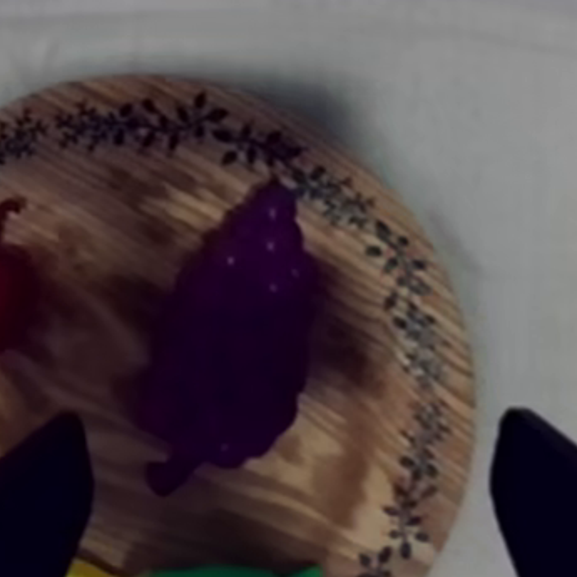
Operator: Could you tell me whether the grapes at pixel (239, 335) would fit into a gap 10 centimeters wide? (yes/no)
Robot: Yes
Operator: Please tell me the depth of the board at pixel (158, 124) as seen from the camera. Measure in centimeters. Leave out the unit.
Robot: 26.6
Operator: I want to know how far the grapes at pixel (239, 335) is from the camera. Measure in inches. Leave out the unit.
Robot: 9.4
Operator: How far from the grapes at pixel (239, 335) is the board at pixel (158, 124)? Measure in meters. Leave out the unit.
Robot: 0.100
